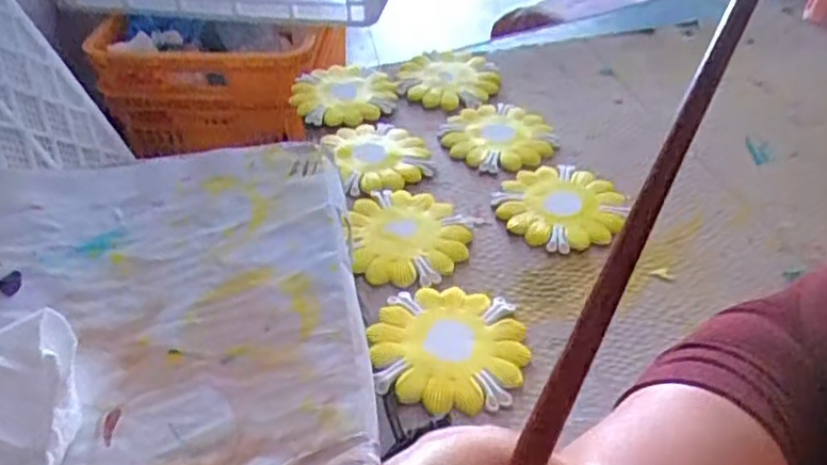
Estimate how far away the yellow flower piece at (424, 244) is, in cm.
67.2
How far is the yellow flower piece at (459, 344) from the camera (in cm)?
56.4
